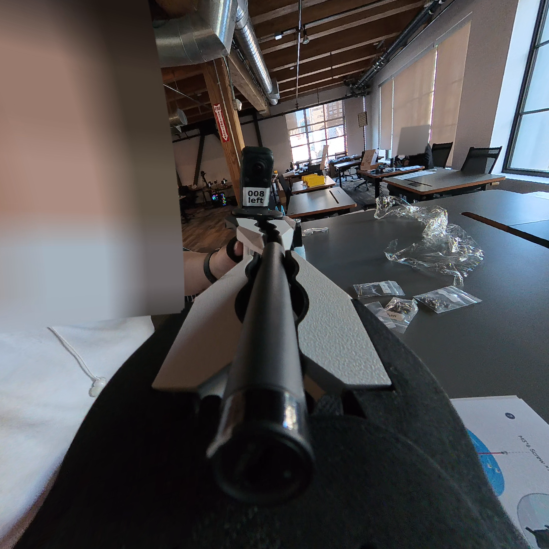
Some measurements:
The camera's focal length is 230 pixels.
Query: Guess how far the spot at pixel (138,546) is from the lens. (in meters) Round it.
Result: roughly 0.04 meters
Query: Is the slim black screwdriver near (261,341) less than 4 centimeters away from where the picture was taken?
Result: no
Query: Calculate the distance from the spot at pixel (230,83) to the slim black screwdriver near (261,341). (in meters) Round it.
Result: roughly 4.00 meters
